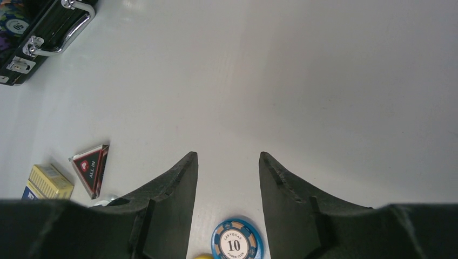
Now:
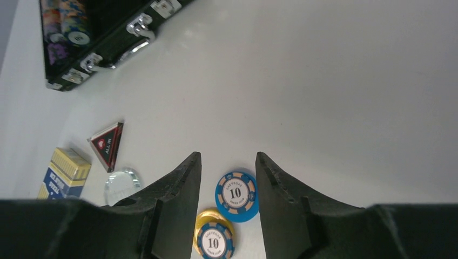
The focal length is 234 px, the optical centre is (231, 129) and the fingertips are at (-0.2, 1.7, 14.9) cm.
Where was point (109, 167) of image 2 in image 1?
[93, 193]
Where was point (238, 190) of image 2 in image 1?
[237, 243]
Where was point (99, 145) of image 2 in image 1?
[82, 167]
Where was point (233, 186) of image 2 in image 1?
[232, 238]
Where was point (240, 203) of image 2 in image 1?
[239, 257]
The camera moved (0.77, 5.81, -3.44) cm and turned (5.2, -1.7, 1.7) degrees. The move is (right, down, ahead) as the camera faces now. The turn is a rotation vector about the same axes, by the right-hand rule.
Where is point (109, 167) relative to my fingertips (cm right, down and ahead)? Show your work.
Match in image 1: (93, 193)
Lens distortion: small
With the camera's turn undone = (93, 193) rotated by (-5.2, 1.7, -1.7) degrees = (101, 219)
Disparity in y = 219 - 167 = 52 px
Pixels from centre = 219 - 129 = 90 px
Depth = (focal length * move down - pixels from centre * move ahead) / disparity = (234 * 5.81 - 90 * (-3.44)) / 52 = (1359.54 - (-309.6)) / 52 = 1669.14 / 52 = 32.1 cm
Right of the camera ~ -16.9 cm
Down from the camera ~ 5.3 cm
From the fingertips = (right, down, depth) - fingertips = (-16.9, 5.3, 32.1) - (-0.2, 1.7, 14.9) = (-16.7, 3.6, 17.2) cm
Between the fingers? no
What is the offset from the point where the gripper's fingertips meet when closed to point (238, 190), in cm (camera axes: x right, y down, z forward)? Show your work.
Match in image 1: (237, 243)
Lens distortion: small
With the camera's turn undone = (237, 243) rotated by (-5.2, 1.7, -1.7) degrees = (248, 270)
Disparity in y = 270 - 190 = 80 px
Pixels from centre = 270 - 129 = 141 px
Depth = (focal length * move down - pixels from centre * move ahead) / disparity = (234 * 5.81 - 141 * (-3.44)) / 80 = (1359.54 - (-485.04)) / 80 = 1844.58 / 80 = 23.1 cm
Right of the camera = (x - centre x) * depth / focal length = (238 - 231) * 23.1 / 234 = 0.7 cm
Down from the camera = (y - centre y) * depth / focal length = (190 - 129) * 23.1 / 234 = 6.0 cm
From the fingertips = (right, down, depth) - fingertips = (0.7, 6.0, 23.1) - (-0.2, 1.7, 14.9) = (0.9, 4.3, 8.2) cm
Between the fingers? no
